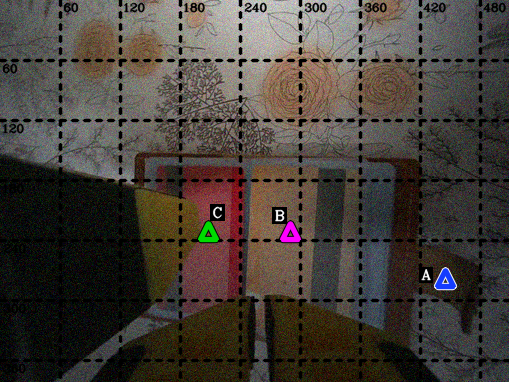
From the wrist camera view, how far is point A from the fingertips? My estimate: 0.095 m.
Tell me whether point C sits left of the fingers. yes
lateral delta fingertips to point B 0.016 m right, roughly.
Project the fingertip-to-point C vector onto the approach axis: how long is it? That'd be 0.077 m.
